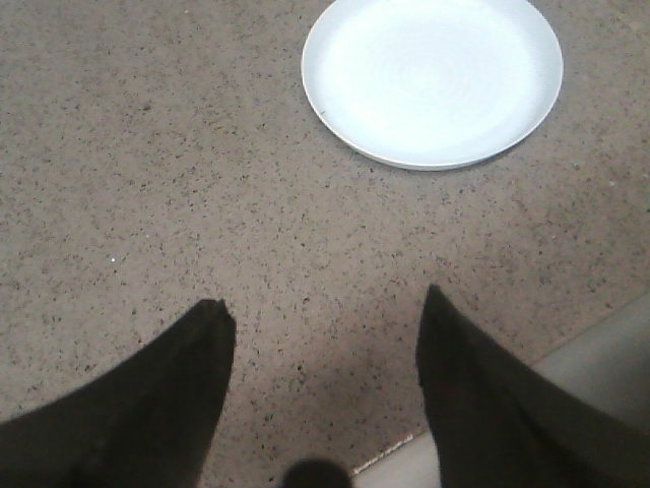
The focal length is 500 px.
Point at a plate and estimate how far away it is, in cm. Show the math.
Location: (431, 76)
Endpoints: (303, 85), (561, 85)
Size in the image = 561 - 303 = 258 px
Physical size ≈ 17.7 cm
Distance = focal length × physical size / size in the image = 500 × 17.7 / 258 = 34.3 cm
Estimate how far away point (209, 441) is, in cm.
10.8
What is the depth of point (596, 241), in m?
0.308
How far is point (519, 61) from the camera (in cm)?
36.8
